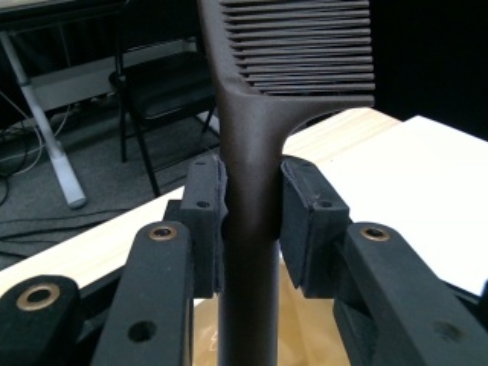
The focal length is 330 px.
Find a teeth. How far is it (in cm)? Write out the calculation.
Location: (299, 41)
Edges: (231, 47), (369, 47)
Size in pixels = 369 - 231 = 138 px
Actual size ≈ 4.1 cm
Distance from the camera = focal length · actual size / size in pixels = 330 · 4.1 / 138 = 9.8 cm
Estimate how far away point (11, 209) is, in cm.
134.0
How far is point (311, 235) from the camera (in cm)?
7.8
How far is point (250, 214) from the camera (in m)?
0.10
